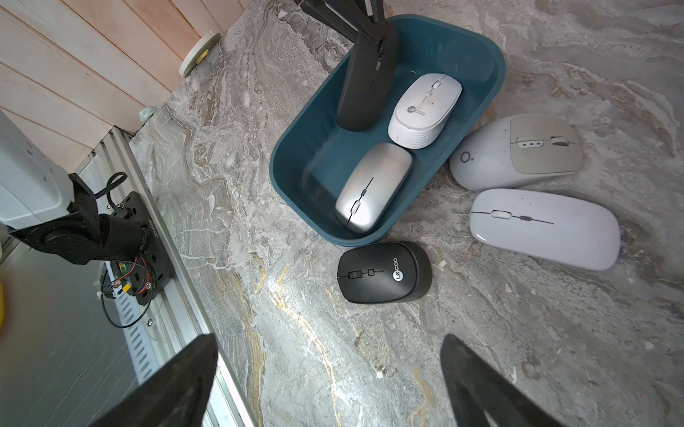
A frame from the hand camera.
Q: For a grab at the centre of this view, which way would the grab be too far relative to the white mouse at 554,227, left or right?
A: left
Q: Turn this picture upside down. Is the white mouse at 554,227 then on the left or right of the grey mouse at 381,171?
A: left
